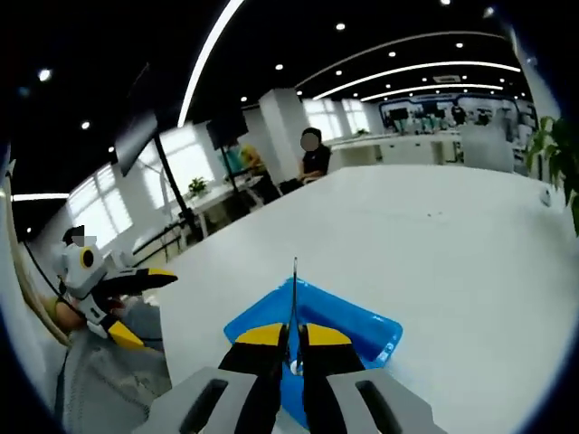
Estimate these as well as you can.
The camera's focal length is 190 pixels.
[INFO] direct distance the surface at (293, 176)–the surface at (297, 285): 4.30 metres
[INFO] depth of the surface at (171, 154): 3.31 metres
[INFO] closest to lens, the surface at (297, 285) or the surface at (180, 122): the surface at (297, 285)
